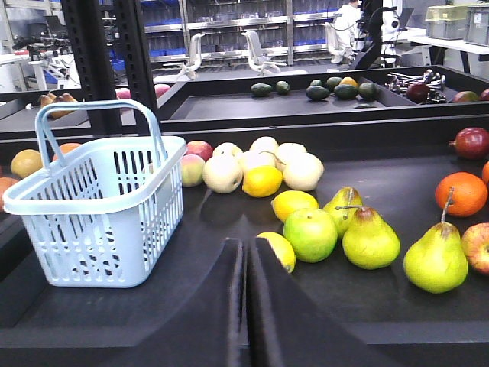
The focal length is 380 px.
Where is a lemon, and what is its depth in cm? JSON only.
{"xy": [280, 246], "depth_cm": 53.2}
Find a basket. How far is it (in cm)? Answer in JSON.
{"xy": [101, 209], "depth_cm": 46.2}
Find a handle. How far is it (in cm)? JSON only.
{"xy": [43, 130], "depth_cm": 57.7}
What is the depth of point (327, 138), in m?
1.01
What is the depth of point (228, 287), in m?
0.09
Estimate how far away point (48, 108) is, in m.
0.55
